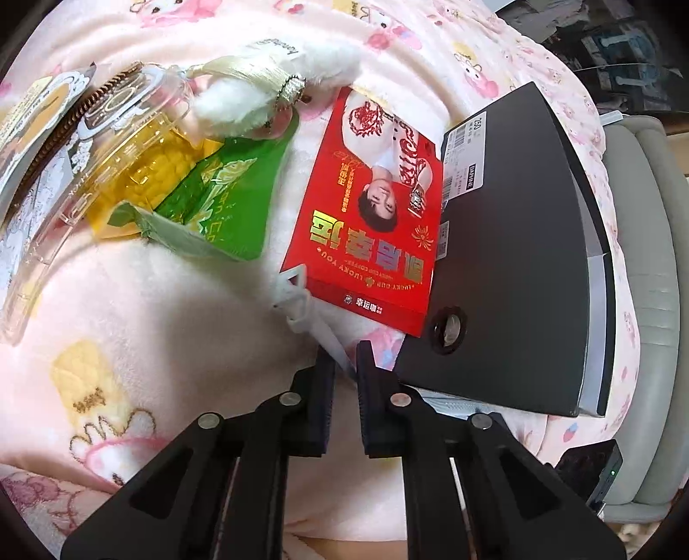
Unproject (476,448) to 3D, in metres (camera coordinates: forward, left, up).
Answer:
(0.056, -0.037, -0.045)

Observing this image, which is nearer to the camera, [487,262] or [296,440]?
[296,440]

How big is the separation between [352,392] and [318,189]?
104 millimetres

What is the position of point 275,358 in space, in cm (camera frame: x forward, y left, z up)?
(11.1, 2.9, -3.3)

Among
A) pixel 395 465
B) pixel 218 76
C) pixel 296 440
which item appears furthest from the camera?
pixel 395 465

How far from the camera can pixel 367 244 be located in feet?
0.440

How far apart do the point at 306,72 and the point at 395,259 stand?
0.390 ft

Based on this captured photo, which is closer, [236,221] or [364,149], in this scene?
[236,221]

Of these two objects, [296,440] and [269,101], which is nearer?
[296,440]

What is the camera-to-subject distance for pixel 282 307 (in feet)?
0.370

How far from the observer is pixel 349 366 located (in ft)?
0.406

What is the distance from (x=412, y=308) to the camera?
141 mm

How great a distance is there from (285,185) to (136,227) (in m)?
0.073

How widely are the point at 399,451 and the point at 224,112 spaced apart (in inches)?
6.24

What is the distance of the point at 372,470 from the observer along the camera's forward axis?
0.127 metres

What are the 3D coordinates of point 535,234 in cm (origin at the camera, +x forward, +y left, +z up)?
(9.6, -8.8, 2.2)

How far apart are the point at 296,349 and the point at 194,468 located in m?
0.073

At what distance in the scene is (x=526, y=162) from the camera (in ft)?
0.372

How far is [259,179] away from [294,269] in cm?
4.5

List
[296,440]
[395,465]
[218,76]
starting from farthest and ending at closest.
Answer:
1. [395,465]
2. [218,76]
3. [296,440]

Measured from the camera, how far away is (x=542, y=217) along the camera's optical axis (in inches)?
3.77

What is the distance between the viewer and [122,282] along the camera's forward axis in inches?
3.09

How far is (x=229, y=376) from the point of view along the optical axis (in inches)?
3.89
